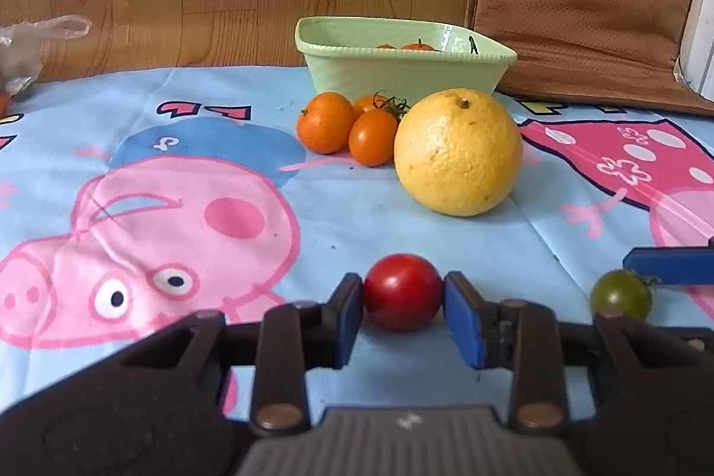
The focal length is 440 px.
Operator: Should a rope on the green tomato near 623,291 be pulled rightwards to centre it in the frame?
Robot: No
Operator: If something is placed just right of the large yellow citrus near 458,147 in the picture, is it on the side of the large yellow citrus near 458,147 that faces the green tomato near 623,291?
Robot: Yes
